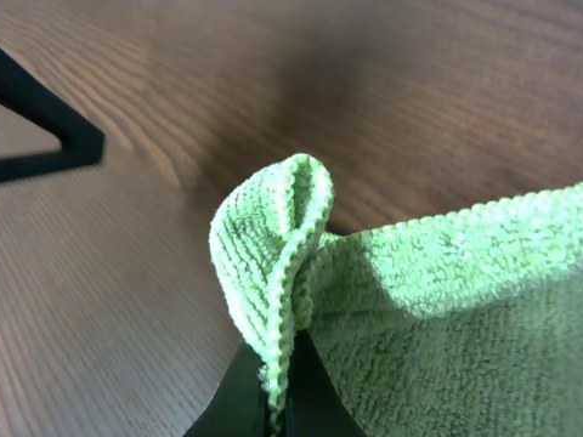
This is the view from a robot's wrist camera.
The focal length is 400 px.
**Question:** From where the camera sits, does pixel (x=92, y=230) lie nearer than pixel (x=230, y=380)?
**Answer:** No

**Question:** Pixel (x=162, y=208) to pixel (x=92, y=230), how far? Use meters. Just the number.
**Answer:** 0.057

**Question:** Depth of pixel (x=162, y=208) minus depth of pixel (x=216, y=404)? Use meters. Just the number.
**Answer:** 0.202

